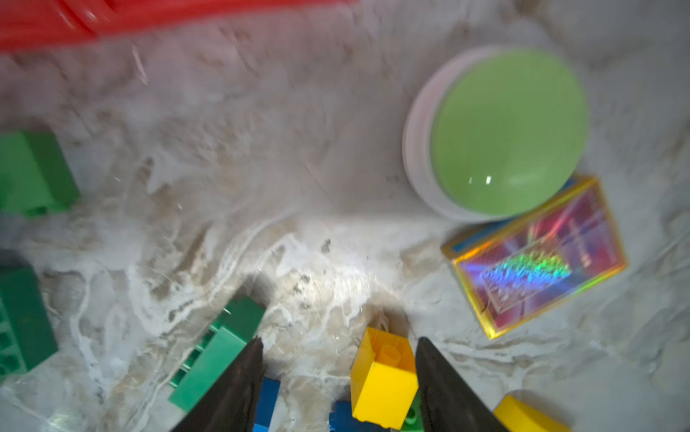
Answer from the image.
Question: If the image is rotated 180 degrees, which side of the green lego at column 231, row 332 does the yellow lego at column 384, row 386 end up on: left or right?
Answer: left

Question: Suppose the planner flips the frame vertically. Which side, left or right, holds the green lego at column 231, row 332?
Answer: left

